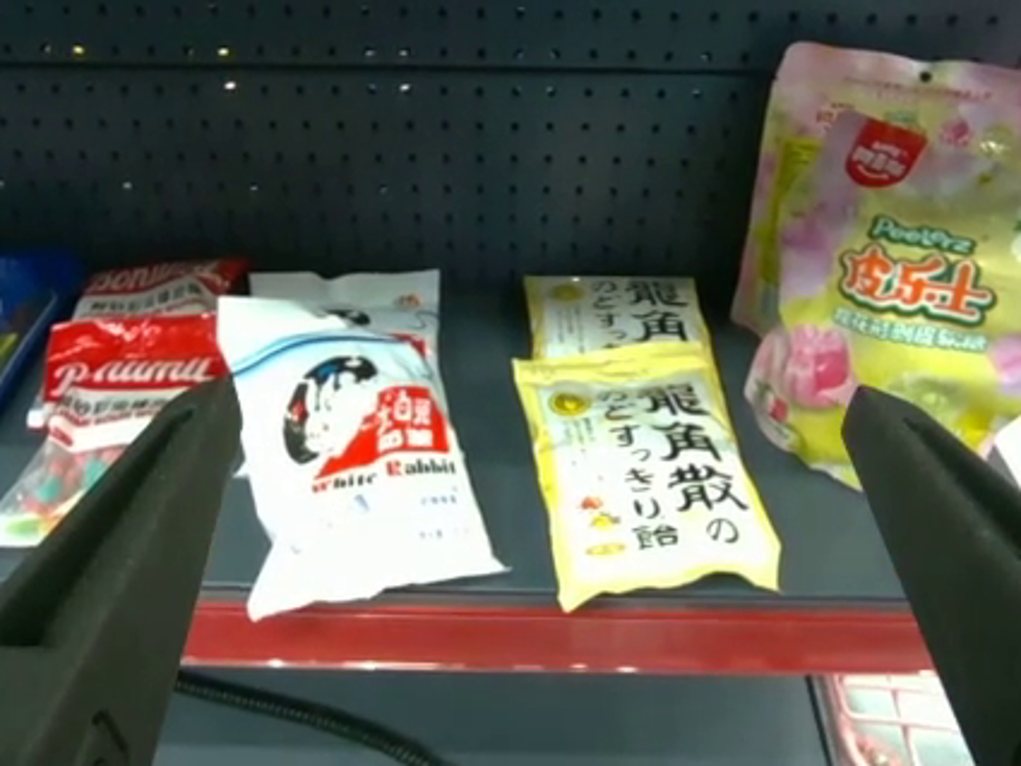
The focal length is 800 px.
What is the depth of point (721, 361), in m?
0.53
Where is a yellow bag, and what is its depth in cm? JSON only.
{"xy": [659, 522], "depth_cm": 41.7}
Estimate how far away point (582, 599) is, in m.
0.39
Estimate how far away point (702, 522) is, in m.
0.42
